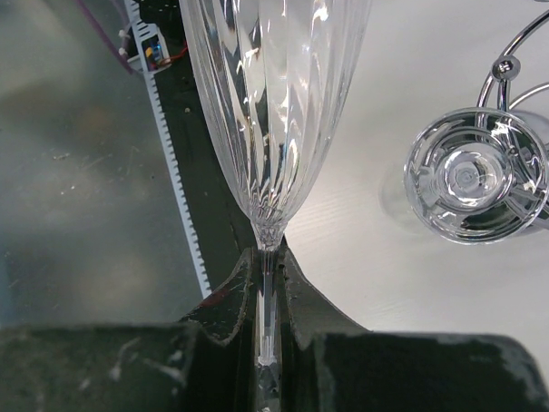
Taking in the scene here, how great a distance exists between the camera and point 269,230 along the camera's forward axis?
0.12m

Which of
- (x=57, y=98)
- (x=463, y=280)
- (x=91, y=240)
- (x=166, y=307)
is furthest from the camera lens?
(x=57, y=98)

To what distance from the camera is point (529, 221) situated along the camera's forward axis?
0.17 metres

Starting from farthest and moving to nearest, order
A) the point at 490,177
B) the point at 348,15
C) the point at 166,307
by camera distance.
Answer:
the point at 166,307 → the point at 490,177 → the point at 348,15

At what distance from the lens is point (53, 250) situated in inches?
21.12

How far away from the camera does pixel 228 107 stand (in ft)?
0.34

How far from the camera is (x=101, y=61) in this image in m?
0.55

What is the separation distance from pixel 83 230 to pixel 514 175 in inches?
21.19

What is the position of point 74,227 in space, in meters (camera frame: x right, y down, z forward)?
(-0.298, 0.032, 0.531)

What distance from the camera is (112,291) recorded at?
19.96 inches

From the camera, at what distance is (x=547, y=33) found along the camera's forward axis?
0.41 m

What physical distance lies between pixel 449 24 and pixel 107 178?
509mm

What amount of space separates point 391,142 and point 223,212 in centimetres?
23.4

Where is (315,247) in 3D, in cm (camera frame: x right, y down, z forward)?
(5.2, 5.2, 45.0)

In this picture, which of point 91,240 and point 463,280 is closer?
point 463,280

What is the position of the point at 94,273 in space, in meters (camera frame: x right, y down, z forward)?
(-0.261, 0.098, 0.516)

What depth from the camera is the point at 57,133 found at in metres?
0.56

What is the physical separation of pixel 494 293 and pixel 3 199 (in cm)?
71.5

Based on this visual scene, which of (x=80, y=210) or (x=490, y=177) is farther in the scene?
(x=80, y=210)

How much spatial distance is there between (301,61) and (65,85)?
0.59m

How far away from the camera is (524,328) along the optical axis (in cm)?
38.8

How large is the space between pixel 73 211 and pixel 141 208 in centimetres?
11.4

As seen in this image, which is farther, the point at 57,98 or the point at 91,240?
the point at 57,98
